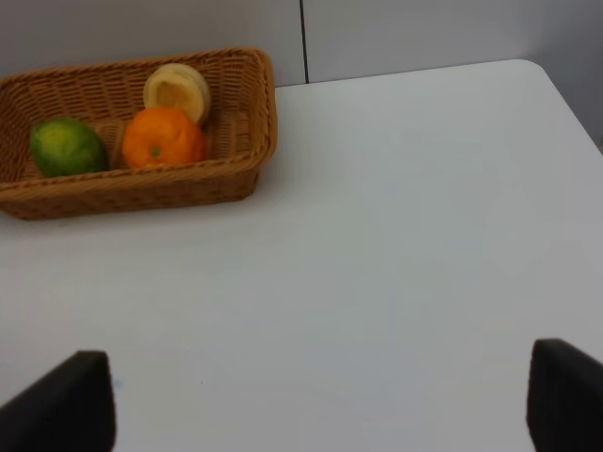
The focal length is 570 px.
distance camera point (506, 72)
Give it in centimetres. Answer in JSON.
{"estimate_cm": 63.6}
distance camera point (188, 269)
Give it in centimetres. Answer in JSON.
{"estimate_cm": 48.4}
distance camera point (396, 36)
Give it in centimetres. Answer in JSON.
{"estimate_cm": 61.5}
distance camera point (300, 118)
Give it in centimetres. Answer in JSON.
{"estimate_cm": 61.6}
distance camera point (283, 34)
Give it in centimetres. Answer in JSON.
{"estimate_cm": 60.5}
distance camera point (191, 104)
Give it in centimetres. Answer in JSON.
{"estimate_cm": 55.1}
